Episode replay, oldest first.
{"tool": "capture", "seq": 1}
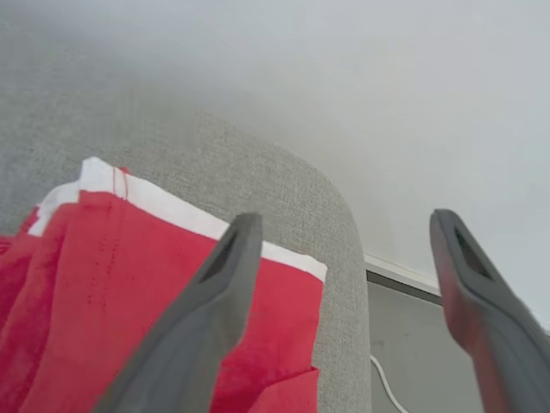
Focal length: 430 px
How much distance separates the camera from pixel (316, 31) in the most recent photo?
14.0 in
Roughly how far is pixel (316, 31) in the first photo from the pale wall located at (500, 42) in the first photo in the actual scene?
6.2 in
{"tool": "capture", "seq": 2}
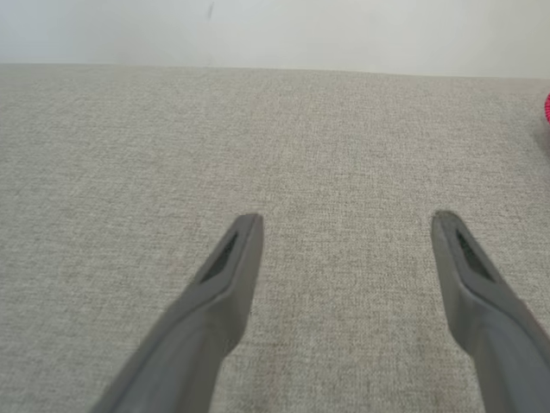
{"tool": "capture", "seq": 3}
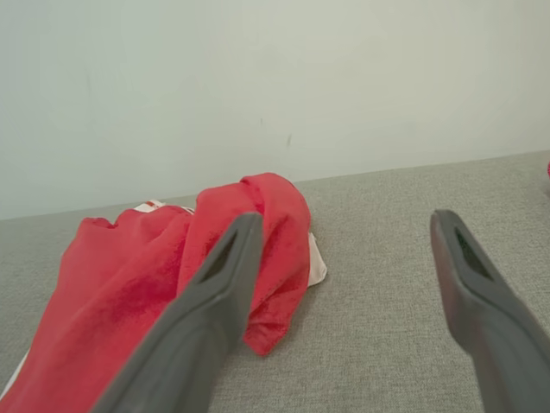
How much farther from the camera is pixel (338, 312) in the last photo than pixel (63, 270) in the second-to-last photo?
3.4 in
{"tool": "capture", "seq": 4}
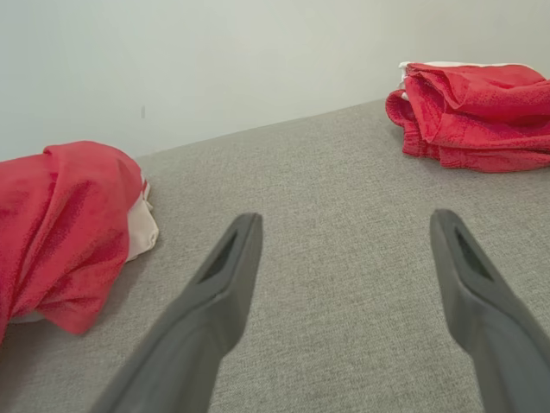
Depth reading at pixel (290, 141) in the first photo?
17.9 in
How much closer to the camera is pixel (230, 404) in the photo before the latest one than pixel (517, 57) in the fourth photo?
13.5 in
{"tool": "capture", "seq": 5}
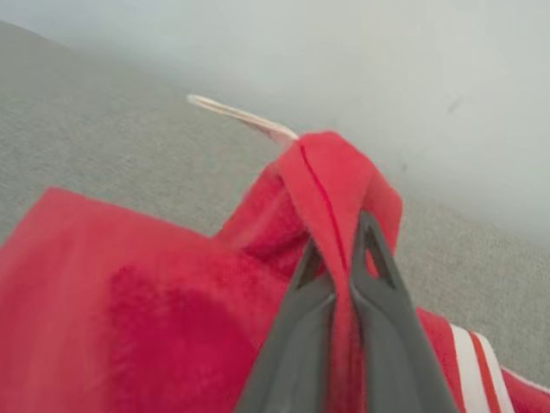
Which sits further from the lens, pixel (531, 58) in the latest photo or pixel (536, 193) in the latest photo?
Pixel (536, 193) in the latest photo
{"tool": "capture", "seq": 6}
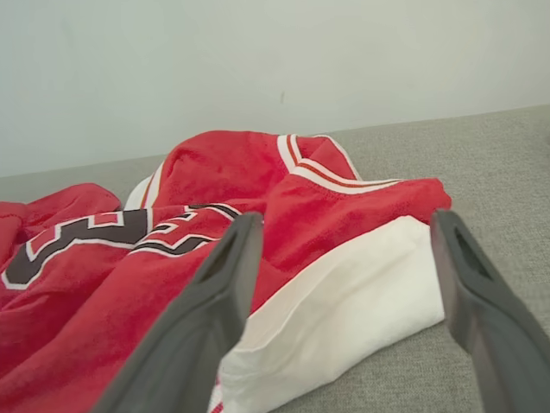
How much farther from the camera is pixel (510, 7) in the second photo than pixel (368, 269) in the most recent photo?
7.9 in
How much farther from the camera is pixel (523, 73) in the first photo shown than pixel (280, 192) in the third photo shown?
2.0 in
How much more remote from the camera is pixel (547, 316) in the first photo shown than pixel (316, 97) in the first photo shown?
10.5 in
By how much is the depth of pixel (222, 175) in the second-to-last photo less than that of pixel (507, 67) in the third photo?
9.5 in
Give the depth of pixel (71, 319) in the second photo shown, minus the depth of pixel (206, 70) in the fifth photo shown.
-14.1 in
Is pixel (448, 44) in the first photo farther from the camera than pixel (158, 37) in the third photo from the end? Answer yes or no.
No
